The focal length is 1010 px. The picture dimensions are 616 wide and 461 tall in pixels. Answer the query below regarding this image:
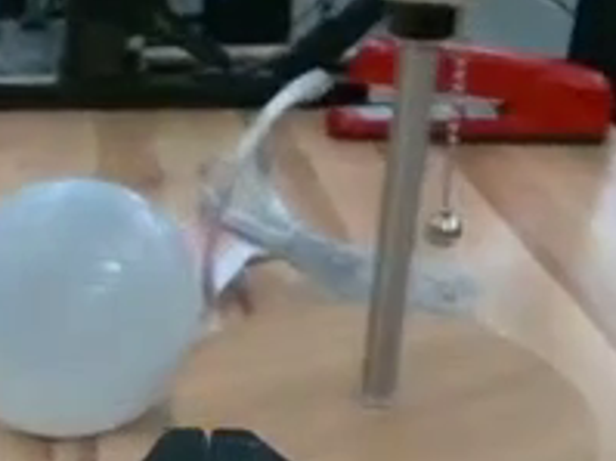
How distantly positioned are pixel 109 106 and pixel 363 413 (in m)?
0.426

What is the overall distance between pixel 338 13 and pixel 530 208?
235mm

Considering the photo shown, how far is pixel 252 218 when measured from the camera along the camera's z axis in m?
0.457

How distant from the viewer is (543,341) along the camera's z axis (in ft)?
1.486

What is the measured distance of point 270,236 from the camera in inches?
17.87

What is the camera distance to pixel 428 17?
291 millimetres

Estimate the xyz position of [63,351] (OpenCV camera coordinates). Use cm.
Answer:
(-8.5, 4.2, 33.8)

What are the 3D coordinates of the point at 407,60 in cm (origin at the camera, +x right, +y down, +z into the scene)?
(2.6, -4.8, 29.9)

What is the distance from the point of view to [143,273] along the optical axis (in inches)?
13.53

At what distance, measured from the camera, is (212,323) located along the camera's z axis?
425mm

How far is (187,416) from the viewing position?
335 mm

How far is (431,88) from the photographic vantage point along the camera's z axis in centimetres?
30.4

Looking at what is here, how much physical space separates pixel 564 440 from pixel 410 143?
113 mm

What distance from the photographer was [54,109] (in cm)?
69.5

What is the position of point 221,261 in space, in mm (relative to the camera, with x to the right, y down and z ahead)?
(-41, 14, 458)
